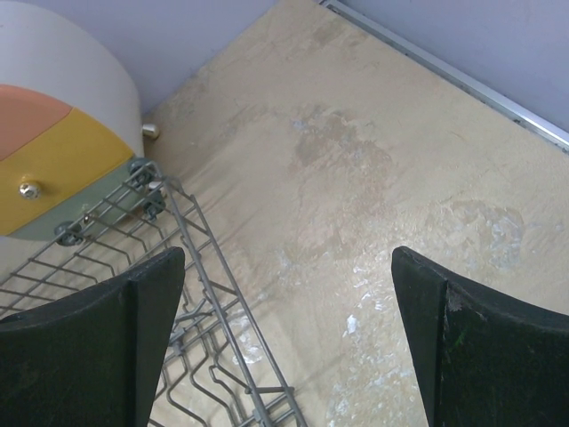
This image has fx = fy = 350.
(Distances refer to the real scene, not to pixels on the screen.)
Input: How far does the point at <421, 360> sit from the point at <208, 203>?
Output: Straight line: 15.0 in.
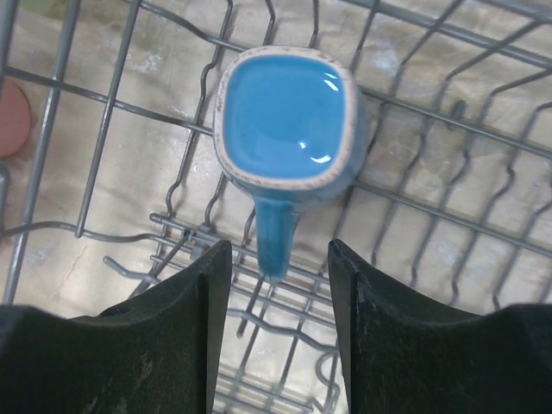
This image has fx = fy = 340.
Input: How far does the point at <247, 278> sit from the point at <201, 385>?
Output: Straight line: 6.0 in.
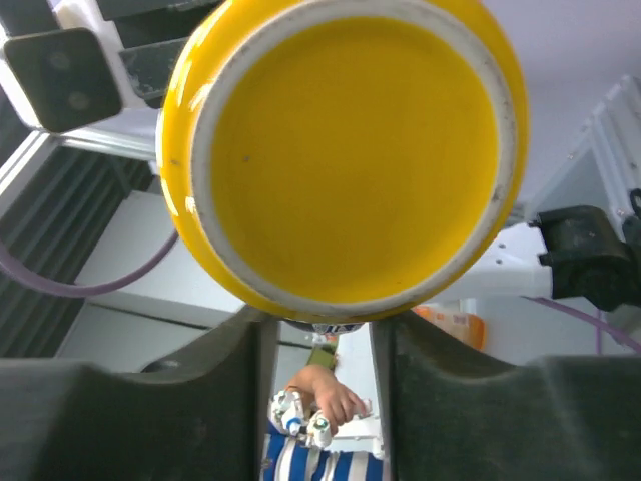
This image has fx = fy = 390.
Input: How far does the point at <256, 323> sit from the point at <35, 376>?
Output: Straight line: 2.7 in.
